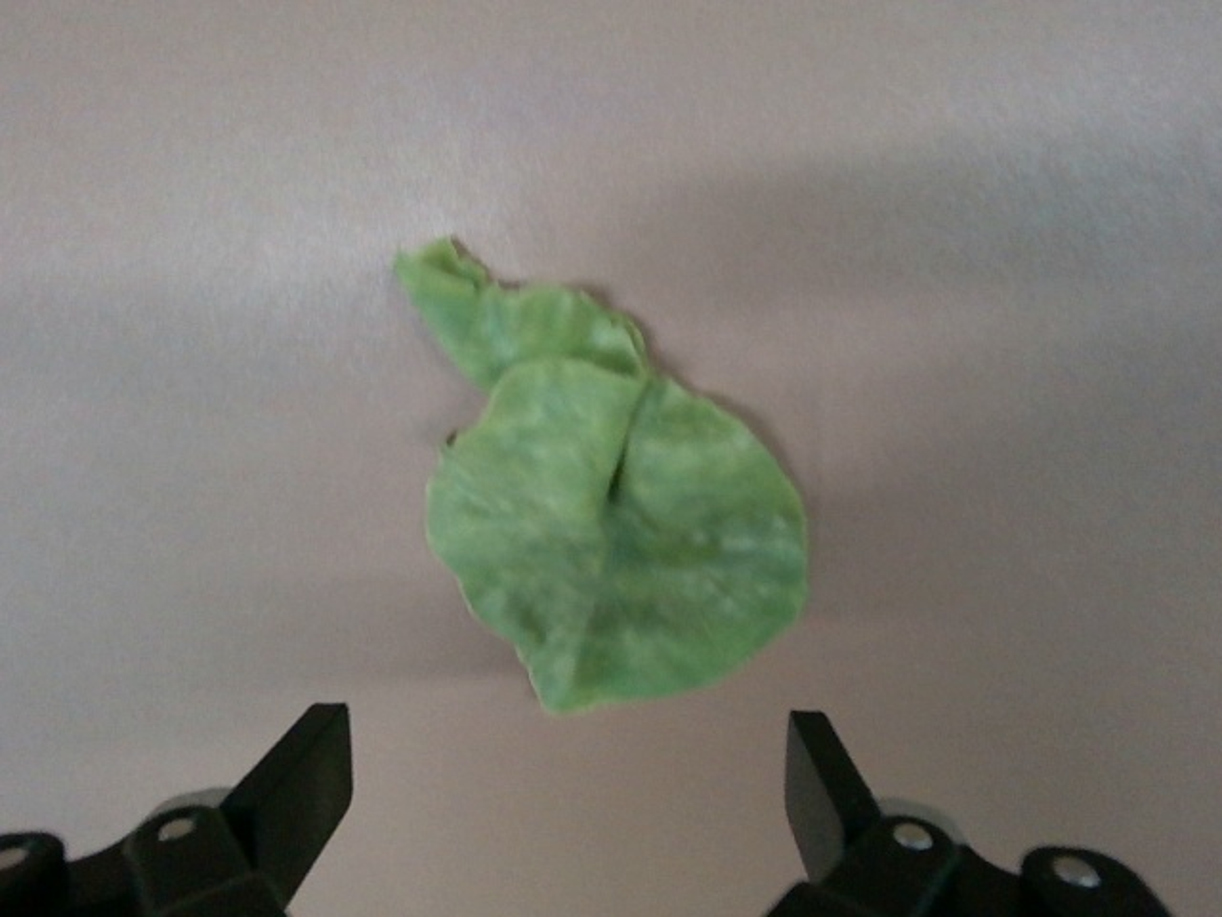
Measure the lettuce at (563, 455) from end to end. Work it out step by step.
Real size ≈ 15.1 cm
Endpoints: (411, 253), (726, 671)
Apparent size = √((726 - 411)² + (671 - 253)²) = 523 px
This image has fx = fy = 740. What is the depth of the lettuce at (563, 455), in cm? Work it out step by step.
Distance = focal length × real size / apparent size = 740 × 15.1 / 523 = 21.4 cm
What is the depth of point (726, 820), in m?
0.245
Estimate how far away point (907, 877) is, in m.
0.097
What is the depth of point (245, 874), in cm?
9.3
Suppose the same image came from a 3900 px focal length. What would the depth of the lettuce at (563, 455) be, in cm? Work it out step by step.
Distance = focal length × real size / apparent size = 3900 × 15.1 / 523 = 112.6 cm
